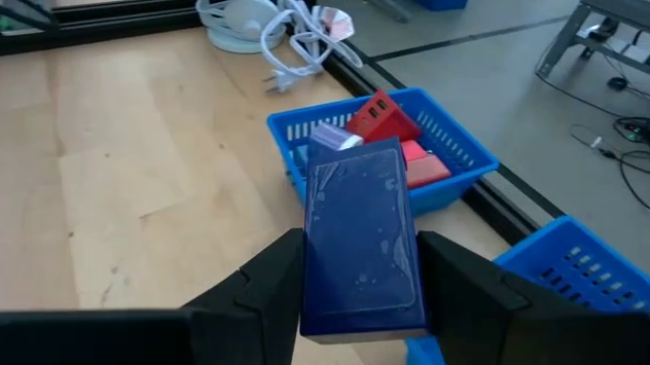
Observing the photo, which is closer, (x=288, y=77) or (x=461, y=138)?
(x=461, y=138)

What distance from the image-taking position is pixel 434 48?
238.4 centimetres

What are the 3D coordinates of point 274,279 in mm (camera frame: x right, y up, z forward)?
(-11, -20, 70)

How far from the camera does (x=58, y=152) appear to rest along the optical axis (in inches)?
11.80

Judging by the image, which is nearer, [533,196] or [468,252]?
[468,252]

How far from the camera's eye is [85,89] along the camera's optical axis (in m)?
0.363

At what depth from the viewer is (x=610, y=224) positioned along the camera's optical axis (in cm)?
142.2

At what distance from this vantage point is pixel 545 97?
208.3 cm

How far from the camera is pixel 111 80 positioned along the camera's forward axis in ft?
1.241

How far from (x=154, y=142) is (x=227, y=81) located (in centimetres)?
12.3

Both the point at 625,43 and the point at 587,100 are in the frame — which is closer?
the point at 587,100

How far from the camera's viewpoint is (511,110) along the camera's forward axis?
195.4 centimetres

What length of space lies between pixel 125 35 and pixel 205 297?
0.500 meters

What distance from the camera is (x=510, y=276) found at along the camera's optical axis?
2.79 inches

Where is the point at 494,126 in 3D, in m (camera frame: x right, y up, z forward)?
(0.936, 0.307, 1.831)

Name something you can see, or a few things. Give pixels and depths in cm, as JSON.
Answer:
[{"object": "dark blue block", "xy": [358, 236], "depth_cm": 9.8}]

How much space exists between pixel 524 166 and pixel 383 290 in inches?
71.81

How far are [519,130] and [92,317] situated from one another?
2.130 m
